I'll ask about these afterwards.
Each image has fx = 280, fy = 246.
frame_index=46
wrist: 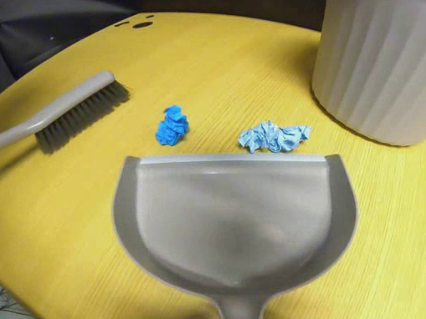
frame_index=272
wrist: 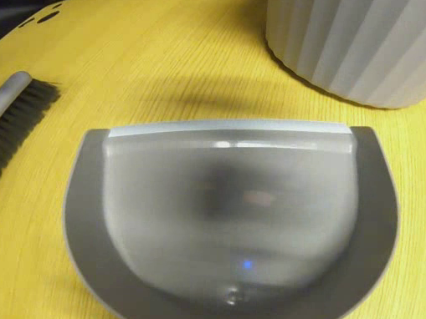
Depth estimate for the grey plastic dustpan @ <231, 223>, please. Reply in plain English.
That's 15.8 cm.
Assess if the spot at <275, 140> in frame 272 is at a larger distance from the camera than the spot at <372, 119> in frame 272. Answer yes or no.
no
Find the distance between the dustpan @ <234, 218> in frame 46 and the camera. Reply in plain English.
I'd estimate 22.0 cm.
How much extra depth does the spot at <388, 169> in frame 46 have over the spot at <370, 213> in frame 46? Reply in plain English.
My estimate is 3.5 cm.
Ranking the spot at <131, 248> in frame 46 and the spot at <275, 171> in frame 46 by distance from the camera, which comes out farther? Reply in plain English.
Farther: the spot at <275, 171> in frame 46
